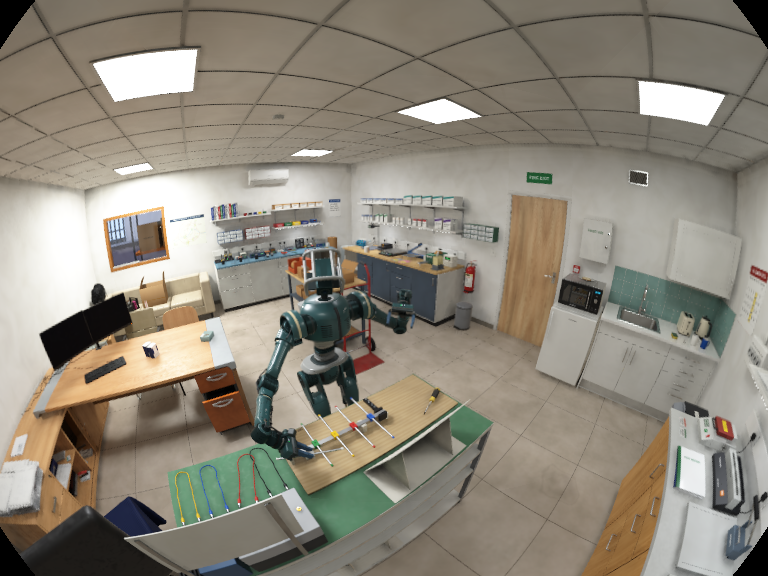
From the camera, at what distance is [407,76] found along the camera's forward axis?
1398 millimetres

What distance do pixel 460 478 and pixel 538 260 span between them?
2861 millimetres

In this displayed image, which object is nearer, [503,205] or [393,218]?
[503,205]

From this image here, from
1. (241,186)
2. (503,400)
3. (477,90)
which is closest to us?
(477,90)

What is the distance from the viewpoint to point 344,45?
993 millimetres

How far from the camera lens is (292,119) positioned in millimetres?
2229

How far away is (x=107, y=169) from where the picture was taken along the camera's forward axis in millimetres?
2058

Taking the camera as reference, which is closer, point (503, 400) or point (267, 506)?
point (267, 506)

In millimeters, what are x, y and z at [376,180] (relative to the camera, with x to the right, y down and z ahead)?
(-154, -2212, 5314)

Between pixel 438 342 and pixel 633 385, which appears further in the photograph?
pixel 438 342

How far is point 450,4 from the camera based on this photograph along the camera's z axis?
628 mm

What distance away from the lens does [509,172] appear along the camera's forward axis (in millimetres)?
3145

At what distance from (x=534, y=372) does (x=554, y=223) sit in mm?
1831

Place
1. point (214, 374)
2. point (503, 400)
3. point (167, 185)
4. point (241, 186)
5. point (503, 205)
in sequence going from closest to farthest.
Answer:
1. point (214, 374)
2. point (503, 400)
3. point (503, 205)
4. point (167, 185)
5. point (241, 186)

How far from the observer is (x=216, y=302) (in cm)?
476.1

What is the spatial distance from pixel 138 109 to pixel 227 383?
2224 millimetres

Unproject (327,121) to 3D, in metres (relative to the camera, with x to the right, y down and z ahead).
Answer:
(-0.587, -1.729, 2.426)

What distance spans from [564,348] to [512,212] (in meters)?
1.88

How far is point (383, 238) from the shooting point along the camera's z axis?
5.47 meters

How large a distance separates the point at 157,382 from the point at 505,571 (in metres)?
2.65

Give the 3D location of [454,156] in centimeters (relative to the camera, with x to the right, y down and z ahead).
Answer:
(108.2, -201.8, 375.7)

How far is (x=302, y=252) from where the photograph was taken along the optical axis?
199.61 inches

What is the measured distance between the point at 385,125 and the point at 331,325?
2418 millimetres
